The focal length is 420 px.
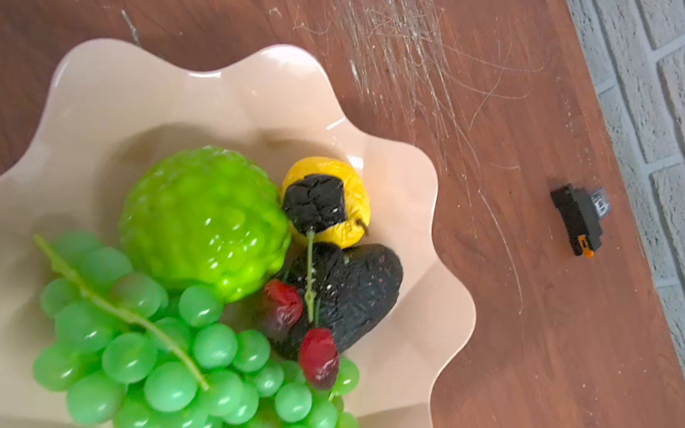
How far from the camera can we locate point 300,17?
0.347 metres

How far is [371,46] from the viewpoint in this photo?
371mm

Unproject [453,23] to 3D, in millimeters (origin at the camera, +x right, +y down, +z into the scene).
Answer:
(111, -170, 426)

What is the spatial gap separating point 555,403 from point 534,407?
0.102 feet

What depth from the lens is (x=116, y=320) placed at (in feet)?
0.567

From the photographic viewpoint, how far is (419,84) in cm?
38.5

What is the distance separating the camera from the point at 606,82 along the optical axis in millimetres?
556

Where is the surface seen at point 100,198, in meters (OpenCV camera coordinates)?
(-0.114, -0.005, 0.226)

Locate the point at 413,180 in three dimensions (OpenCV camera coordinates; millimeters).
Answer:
(47, -19, 276)

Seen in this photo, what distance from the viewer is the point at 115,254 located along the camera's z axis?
0.191 metres

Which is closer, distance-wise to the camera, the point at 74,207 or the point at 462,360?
the point at 74,207

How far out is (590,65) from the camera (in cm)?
57.2

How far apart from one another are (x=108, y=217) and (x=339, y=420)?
0.153 meters

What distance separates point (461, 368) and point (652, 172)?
40.6 cm

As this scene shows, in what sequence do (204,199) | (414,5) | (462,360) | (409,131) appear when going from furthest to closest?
(414,5) → (409,131) → (462,360) → (204,199)

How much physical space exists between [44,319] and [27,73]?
13.0 centimetres

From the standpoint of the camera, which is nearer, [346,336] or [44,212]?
[44,212]

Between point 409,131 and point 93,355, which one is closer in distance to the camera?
point 93,355

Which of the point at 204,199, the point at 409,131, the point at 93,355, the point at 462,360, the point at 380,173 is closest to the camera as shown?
the point at 93,355

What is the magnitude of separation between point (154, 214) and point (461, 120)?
0.952 feet

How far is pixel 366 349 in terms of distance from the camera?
0.272 metres

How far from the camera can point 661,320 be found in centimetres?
48.1

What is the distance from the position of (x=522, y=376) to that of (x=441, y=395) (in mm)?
98
